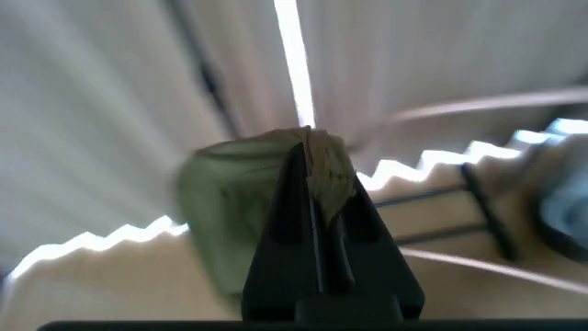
> From this vantage point, how far off is point [392, 42]? Tell me briefly.
That's 27 inches.
> Do you think point [87, 157] or point [488, 164] is closer to the camera? Tell me briefly.
Should be point [87, 157].
> What's the range from the camera to point [440, 237]? Tell me briefly.
Somewhere near 41 inches.
> Depth reading at point [332, 40]? Tell me briefly.
27 inches from the camera.
